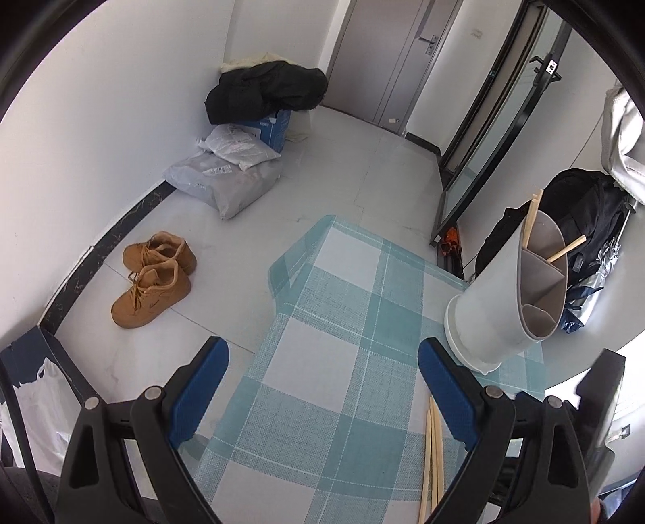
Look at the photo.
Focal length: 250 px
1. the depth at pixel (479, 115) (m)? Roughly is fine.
1.31 meters
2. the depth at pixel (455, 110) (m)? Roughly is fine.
1.60 meters
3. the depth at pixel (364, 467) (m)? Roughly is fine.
0.17 meters
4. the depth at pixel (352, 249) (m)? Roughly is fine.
0.32 meters
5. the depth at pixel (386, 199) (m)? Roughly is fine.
1.21 meters
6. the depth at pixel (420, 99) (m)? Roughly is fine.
1.66 meters
